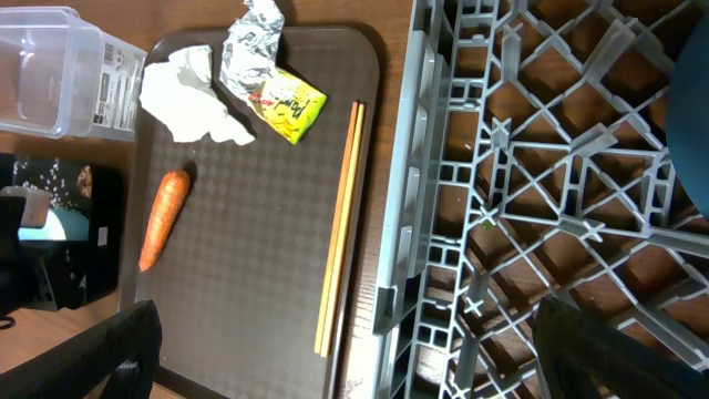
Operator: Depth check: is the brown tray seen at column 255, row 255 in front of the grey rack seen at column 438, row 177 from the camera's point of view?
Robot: no
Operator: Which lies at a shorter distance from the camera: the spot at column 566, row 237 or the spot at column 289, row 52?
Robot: spot at column 566, row 237
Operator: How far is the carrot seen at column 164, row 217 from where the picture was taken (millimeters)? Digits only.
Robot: 401
